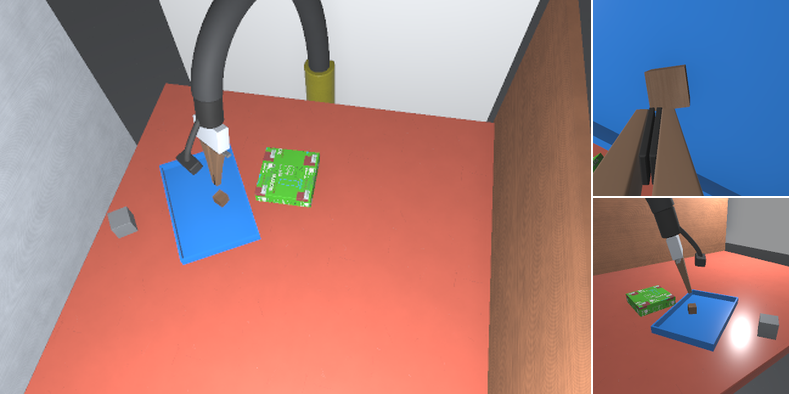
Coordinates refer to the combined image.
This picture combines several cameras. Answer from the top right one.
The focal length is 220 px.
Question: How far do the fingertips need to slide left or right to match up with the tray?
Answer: right: 4.5 cm

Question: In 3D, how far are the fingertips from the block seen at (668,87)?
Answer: around 5.1 cm

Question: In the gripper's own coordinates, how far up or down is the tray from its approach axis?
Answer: up: 1.3 cm

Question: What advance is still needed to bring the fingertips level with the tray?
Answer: around 8.0 cm

